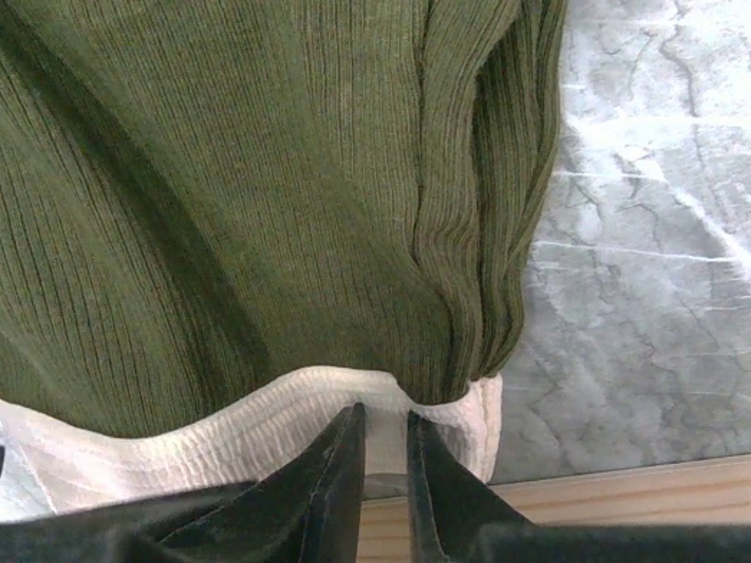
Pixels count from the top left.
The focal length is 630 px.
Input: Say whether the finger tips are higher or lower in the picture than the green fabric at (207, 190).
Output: lower
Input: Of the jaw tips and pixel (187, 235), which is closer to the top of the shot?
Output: pixel (187, 235)
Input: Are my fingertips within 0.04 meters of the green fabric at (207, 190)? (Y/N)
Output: N
